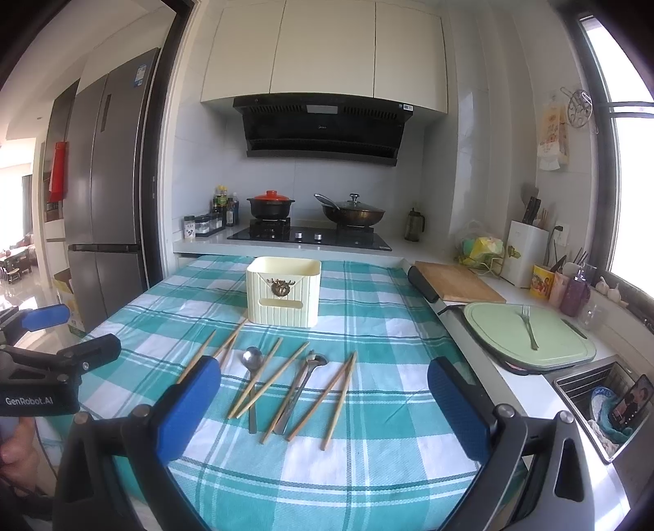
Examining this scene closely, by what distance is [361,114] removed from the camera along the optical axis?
3.519 feet

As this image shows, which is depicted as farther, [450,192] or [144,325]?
[450,192]

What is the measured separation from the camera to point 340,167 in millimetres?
1388

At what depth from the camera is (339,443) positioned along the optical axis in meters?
0.28

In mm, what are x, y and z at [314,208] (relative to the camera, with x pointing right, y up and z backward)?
(-54, 453, -1482)

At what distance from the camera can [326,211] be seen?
1187mm

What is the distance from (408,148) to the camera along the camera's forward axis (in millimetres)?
1319

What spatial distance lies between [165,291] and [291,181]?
104.5cm

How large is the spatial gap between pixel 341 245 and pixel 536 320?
2.696ft

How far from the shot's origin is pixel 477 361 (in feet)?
1.29

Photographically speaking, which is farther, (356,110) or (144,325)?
(356,110)

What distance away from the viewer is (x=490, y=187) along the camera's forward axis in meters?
0.90

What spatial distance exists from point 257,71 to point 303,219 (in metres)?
0.93

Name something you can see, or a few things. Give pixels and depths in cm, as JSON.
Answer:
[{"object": "pale green board", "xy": [491, 322], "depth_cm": 45.5}, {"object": "fork", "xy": [528, 326], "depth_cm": 43.6}]

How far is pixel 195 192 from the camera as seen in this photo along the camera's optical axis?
1.14 meters

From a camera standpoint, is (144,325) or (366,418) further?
(144,325)

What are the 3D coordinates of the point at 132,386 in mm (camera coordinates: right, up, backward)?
(-319, -174, -304)

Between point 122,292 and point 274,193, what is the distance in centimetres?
99.1
